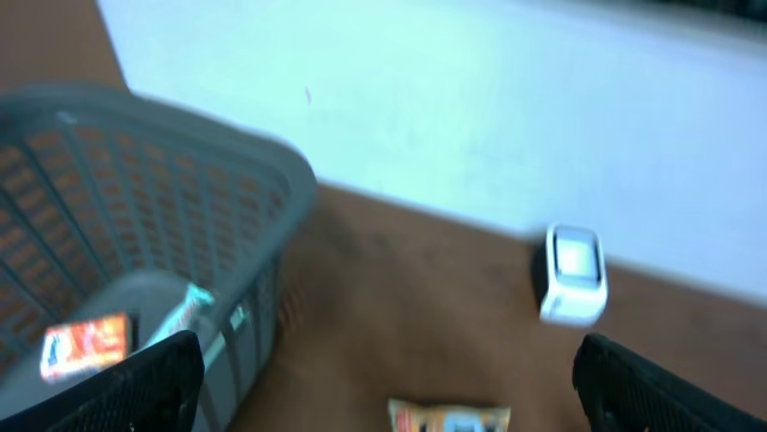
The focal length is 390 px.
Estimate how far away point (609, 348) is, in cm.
8.2
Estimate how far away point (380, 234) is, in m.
0.66
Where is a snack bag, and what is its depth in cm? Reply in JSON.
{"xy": [86, 346], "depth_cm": 40.9}
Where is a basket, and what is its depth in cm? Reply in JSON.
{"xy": [142, 187], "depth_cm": 41.0}
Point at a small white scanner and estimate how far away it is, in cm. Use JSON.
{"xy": [568, 262], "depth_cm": 57.2}
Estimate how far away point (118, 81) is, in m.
0.67
